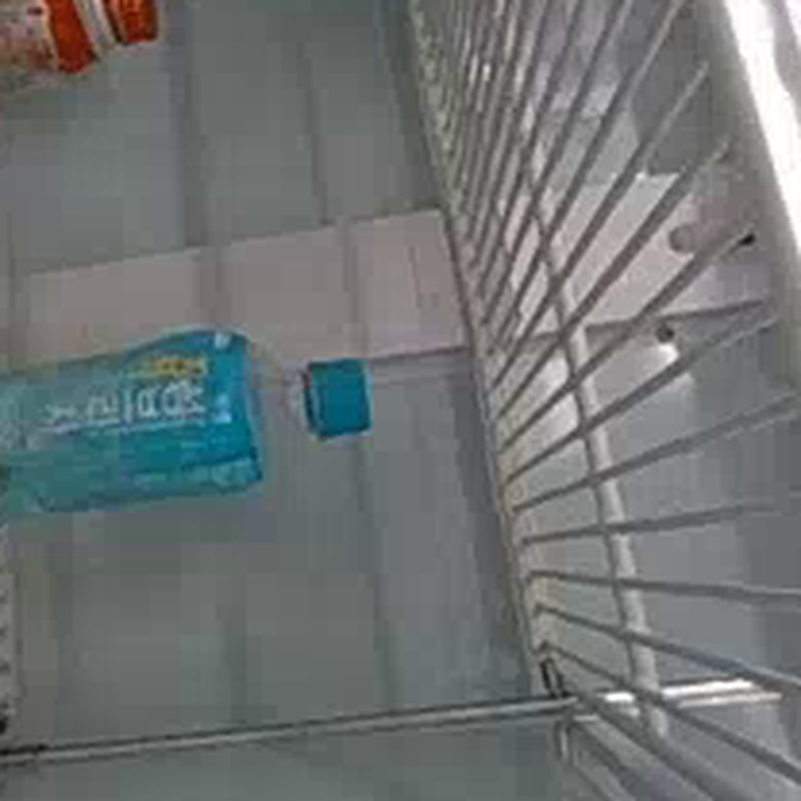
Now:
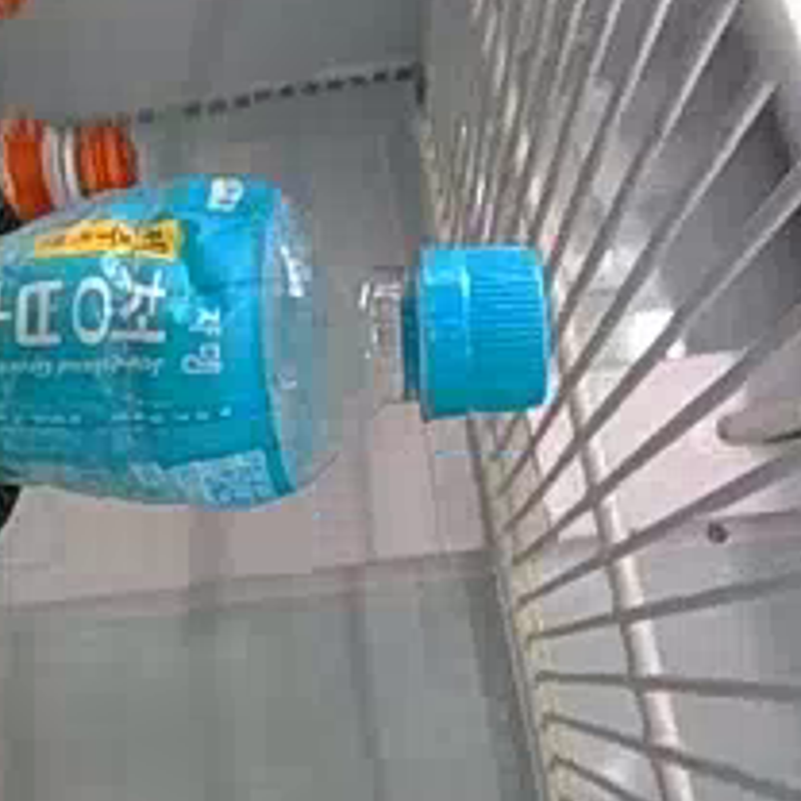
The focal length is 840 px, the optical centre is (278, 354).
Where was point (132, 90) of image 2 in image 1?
out of view
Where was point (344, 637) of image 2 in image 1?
hidden
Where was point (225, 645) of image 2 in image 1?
hidden
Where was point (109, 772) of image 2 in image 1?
[143, 538]
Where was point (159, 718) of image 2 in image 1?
hidden
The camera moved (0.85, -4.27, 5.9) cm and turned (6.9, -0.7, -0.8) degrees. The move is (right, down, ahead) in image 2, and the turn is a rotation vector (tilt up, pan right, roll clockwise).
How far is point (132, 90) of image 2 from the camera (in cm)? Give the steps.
Match in image 1: out of view, so can't triangulate
Depth ≈ 48.2 cm
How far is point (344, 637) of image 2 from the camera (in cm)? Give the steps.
Match in image 1: hidden, so can't triangulate
Depth ≈ 41.6 cm
